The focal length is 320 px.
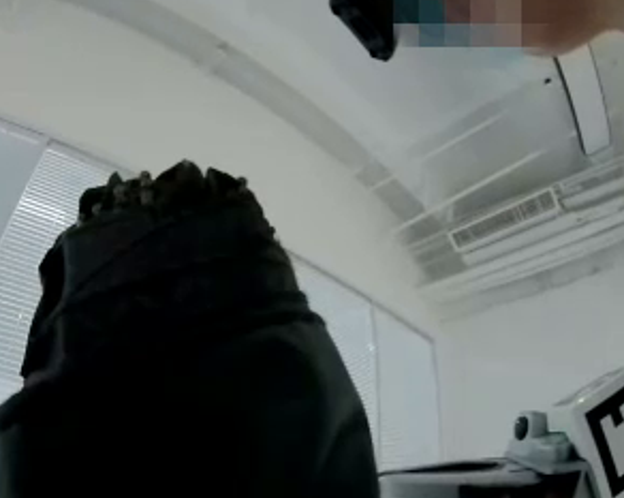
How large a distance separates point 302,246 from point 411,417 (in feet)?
5.074

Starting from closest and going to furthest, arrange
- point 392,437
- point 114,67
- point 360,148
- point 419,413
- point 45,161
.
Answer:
1. point 45,161
2. point 114,67
3. point 392,437
4. point 419,413
5. point 360,148

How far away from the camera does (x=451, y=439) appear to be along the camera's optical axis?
8.879 ft

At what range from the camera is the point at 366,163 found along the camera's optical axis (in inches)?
115.75

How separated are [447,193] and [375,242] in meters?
0.897

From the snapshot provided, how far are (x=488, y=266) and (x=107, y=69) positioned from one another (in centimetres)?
324.0

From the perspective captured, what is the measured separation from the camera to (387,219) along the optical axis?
11.016ft

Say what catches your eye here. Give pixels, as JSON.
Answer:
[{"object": "umbrella", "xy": [178, 417]}]

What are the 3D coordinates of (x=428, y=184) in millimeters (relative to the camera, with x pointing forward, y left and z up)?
(3099, -1048, 588)

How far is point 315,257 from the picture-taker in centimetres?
212.6

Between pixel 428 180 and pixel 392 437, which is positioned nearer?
pixel 392 437

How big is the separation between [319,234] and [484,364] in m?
2.111

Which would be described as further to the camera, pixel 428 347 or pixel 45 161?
pixel 428 347

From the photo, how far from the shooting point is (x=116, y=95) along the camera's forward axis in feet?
4.975

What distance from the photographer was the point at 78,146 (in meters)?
1.201

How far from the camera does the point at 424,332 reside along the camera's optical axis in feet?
9.852

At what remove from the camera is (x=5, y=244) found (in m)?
0.808

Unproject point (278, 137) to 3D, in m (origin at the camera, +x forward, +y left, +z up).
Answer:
(2.471, 0.216, 0.829)
